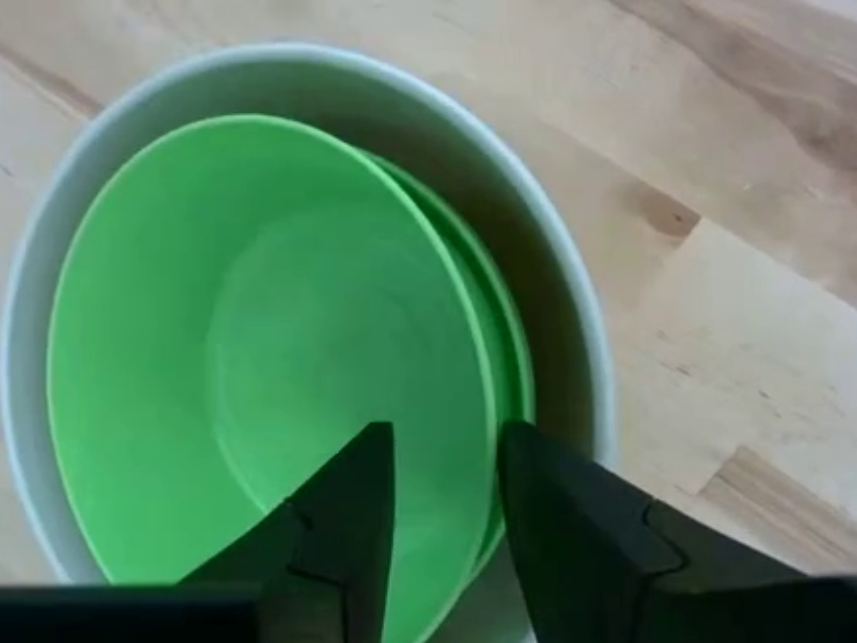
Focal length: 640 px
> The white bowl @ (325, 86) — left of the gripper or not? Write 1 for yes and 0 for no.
1
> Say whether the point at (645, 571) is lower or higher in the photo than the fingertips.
In the photo, the point at (645, 571) appears lower than the fingertips.
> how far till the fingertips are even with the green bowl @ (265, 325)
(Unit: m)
The gripper's remaining advance to be level with the green bowl @ (265, 325) is 0.066 m.
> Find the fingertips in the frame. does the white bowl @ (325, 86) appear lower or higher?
In the frame, the white bowl @ (325, 86) appears higher than the fingertips.
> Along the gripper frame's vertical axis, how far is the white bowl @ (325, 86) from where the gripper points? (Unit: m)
The up/down offset of the white bowl @ (325, 86) from the tool axis, in the gripper's own frame, is 0.060 m up.
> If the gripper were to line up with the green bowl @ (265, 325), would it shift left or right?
To reach the green bowl @ (265, 325), the hand has to go left.
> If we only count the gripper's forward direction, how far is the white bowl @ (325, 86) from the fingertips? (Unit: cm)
The approach-axis offset between the TCP and the white bowl @ (325, 86) is 4.8 cm.
